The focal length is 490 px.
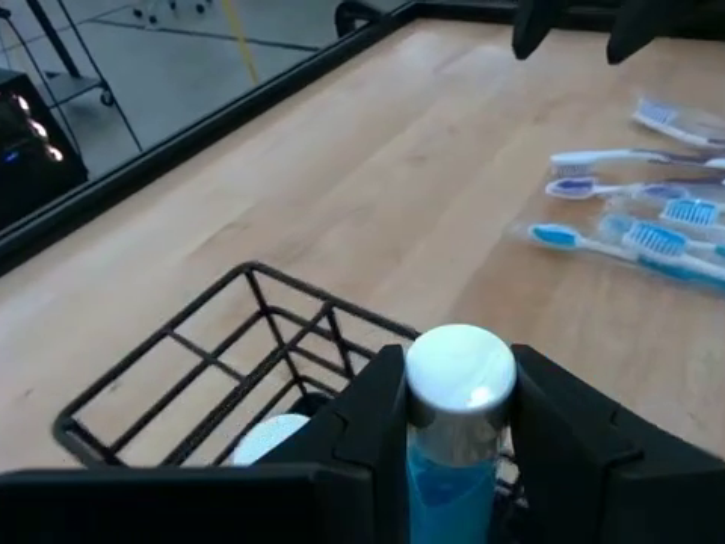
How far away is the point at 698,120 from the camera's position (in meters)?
0.368

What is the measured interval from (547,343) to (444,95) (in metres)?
0.313

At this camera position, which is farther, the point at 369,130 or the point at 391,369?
the point at 369,130

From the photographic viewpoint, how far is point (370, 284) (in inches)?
11.77

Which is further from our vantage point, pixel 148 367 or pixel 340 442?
pixel 148 367

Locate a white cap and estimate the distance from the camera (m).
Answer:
(461, 370), 0.094 m

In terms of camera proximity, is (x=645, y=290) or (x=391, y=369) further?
(x=645, y=290)

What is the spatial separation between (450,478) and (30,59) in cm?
385.0

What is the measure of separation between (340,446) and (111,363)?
0.267 meters

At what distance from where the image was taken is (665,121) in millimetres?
365

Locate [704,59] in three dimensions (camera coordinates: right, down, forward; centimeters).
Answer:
(33.1, -20.6, 44.3)

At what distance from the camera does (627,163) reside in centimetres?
34.4

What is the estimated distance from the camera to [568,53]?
502 mm

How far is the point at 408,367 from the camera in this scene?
3.82 inches

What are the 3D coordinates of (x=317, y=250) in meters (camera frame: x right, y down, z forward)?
(-0.029, -0.015, 0.333)

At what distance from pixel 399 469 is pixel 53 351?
296 mm

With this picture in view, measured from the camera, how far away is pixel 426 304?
27.9 cm

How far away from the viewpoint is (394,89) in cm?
50.2
